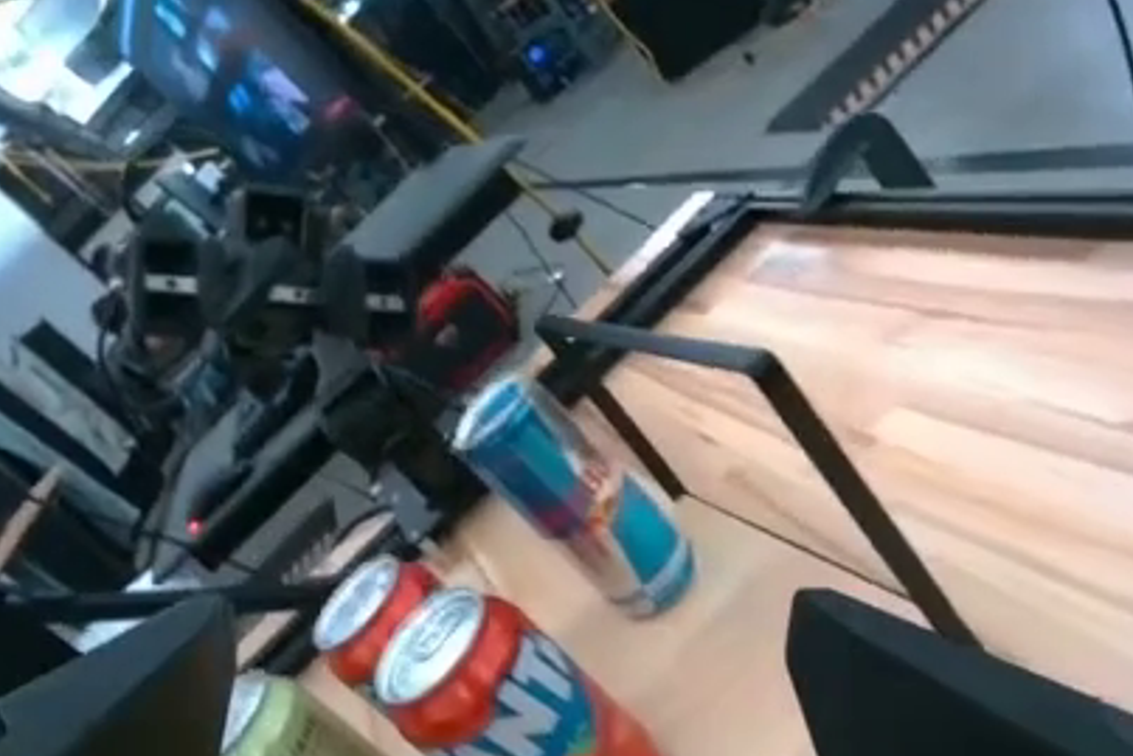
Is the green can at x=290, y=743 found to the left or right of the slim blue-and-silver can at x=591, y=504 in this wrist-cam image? left
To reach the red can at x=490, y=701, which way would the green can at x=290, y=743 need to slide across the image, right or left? right
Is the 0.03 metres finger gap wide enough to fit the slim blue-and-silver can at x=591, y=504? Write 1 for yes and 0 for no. 0
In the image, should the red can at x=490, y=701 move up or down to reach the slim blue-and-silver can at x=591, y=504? up
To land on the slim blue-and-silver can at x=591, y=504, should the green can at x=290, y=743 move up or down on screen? up
